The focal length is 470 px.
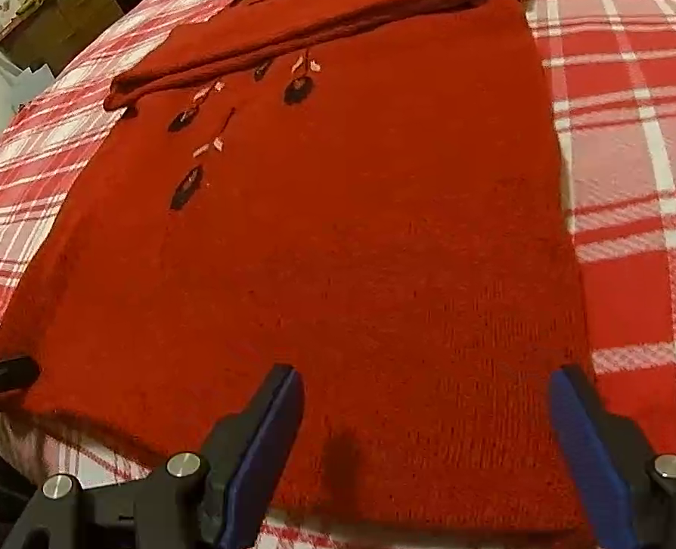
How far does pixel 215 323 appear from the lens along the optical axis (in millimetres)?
185

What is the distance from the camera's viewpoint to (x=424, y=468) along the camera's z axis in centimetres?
11.8

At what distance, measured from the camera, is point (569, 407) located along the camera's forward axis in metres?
0.090

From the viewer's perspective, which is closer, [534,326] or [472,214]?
[534,326]

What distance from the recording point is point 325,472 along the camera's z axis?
0.430ft

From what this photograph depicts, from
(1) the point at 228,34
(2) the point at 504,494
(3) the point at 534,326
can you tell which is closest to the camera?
(2) the point at 504,494

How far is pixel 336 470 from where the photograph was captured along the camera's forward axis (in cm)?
13.0

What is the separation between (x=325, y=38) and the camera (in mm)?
301

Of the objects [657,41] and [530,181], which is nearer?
[530,181]

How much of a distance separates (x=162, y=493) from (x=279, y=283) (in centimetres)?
11.6

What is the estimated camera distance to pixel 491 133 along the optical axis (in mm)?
178

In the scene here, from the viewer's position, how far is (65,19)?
1.492m

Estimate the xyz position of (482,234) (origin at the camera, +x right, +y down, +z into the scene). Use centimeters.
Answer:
(4.9, -1.4, 15.1)

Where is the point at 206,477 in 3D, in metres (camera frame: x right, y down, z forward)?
(-0.025, 0.037, 0.078)

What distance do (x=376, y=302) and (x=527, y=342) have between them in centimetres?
5.3

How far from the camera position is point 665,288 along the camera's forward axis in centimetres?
11.4

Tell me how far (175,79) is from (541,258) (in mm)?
337

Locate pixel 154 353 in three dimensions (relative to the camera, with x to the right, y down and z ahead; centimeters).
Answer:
(-8.1, 3.4, 19.0)

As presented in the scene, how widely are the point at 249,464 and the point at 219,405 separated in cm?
8.4

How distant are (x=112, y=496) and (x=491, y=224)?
5.42 inches

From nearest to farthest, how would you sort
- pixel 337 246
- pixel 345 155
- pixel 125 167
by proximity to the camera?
1. pixel 337 246
2. pixel 345 155
3. pixel 125 167

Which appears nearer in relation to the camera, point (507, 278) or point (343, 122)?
point (507, 278)

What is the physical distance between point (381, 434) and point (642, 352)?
3.09 inches
